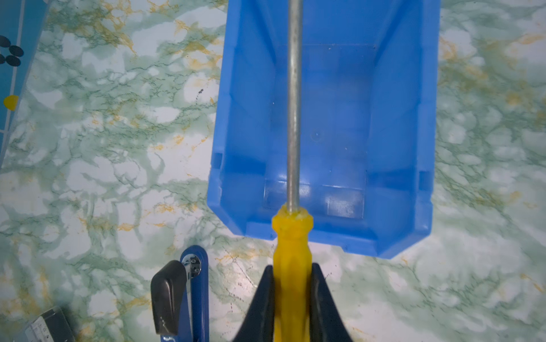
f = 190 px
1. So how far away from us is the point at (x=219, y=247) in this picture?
25.3 centimeters
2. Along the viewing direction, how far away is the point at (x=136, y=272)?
26.9 centimeters
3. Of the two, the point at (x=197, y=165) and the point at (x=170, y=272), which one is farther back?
the point at (x=197, y=165)
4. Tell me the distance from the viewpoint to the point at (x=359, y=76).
23.8 centimeters
